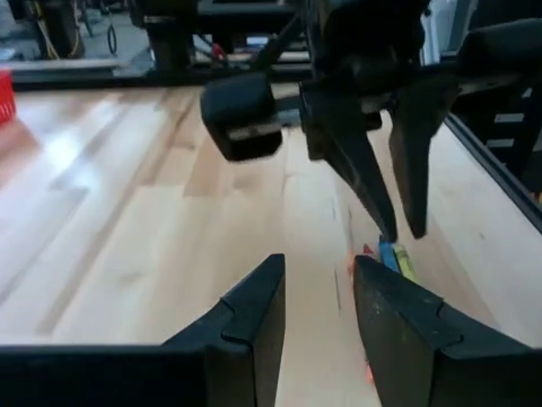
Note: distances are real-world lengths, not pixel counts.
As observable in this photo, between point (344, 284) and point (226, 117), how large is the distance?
4.89 inches

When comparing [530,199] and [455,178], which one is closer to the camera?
[530,199]

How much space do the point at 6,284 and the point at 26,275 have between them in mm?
12

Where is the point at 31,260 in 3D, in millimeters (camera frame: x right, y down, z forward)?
(-169, 40, 263)

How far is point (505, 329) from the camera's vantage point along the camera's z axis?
0.194m

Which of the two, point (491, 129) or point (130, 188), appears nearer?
point (130, 188)

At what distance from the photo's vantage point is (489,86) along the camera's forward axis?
202mm

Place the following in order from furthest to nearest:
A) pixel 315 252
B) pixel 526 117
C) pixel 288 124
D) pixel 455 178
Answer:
pixel 526 117
pixel 455 178
pixel 315 252
pixel 288 124

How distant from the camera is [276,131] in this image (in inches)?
9.08

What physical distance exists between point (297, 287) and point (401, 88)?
13.2cm

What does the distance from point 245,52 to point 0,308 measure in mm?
559

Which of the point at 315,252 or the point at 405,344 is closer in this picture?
the point at 405,344

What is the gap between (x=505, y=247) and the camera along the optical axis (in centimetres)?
24.6

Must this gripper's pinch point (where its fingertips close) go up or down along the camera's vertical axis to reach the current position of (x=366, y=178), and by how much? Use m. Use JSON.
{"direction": "up", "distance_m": 0.033}

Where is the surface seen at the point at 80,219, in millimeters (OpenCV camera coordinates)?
(-153, 13, 301)

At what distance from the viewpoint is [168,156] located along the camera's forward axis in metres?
0.383

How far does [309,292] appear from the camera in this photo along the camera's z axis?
0.225 metres

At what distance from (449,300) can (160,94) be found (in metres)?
0.475

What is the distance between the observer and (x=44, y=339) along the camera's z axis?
208 millimetres

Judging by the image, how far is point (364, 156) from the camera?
18.9cm

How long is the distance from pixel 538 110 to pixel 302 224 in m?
0.487

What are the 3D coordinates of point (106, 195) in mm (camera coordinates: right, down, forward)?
(-145, -7, 329)

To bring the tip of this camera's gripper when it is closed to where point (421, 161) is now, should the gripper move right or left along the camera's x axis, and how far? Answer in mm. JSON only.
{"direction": "right", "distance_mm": 63}

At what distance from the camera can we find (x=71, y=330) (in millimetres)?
212

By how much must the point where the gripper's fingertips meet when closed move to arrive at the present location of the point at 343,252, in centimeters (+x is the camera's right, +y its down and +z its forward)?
(3.6, 1.4, 14.4)

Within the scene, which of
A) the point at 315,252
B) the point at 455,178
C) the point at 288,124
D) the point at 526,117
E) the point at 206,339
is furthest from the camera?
the point at 526,117

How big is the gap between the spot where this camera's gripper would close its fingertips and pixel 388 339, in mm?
35
